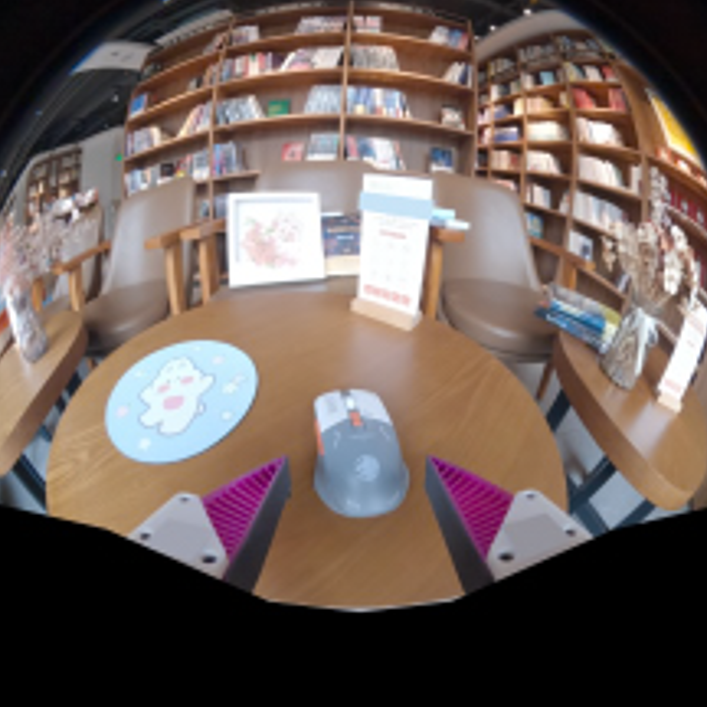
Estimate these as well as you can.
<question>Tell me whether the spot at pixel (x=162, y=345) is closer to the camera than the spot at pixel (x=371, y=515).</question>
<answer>no</answer>
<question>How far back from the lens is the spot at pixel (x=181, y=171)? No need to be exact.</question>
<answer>1445 mm</answer>
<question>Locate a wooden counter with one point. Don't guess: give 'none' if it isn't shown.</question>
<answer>(x=486, y=374)</answer>
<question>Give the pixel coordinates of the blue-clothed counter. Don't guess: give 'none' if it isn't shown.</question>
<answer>none</answer>
